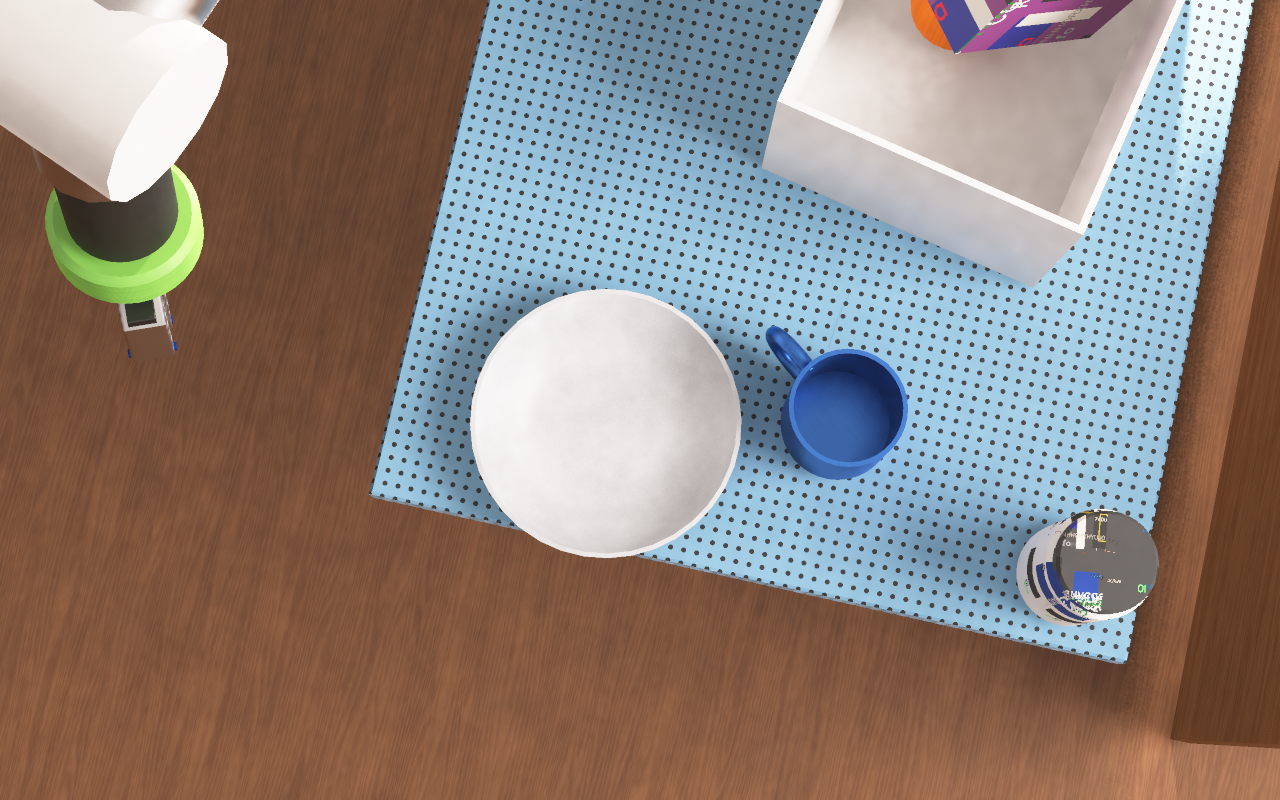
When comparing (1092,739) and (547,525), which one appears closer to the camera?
(547,525)

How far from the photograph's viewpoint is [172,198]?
105.3 cm

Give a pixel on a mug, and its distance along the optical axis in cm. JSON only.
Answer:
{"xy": [838, 408], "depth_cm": 150.1}

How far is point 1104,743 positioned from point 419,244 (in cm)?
86.8

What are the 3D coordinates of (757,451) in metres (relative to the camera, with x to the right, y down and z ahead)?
(0.078, 0.034, 1.501)

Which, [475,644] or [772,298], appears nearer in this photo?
[772,298]

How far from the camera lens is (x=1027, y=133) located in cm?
152.8

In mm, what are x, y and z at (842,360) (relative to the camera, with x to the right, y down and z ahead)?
(131, -26, 1457)

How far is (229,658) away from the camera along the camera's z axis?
2.289 meters

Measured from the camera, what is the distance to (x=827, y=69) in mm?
1534

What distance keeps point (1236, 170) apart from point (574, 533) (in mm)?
1160

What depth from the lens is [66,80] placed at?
0.900 m

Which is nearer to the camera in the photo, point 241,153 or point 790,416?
point 790,416

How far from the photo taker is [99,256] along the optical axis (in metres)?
1.062

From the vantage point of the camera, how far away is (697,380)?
149.2 cm

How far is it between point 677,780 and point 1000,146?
0.954 meters

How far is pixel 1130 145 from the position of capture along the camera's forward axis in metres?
1.530

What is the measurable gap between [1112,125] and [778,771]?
1028 mm
